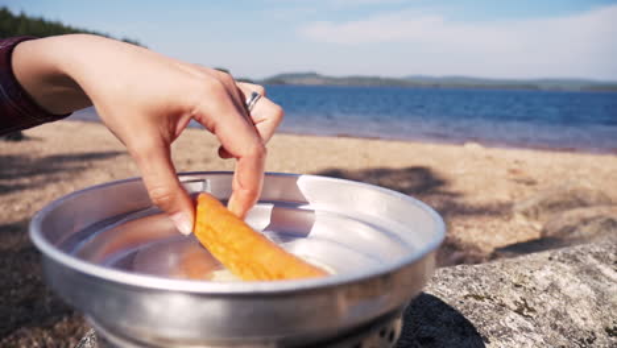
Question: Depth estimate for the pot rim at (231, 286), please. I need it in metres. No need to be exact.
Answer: 0.26 m

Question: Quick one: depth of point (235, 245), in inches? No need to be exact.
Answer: 14 in

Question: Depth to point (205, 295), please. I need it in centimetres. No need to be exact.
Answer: 27 cm

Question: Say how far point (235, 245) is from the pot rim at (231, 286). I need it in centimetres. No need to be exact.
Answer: 10 cm

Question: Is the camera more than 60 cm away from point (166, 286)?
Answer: No

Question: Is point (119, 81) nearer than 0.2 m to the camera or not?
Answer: No

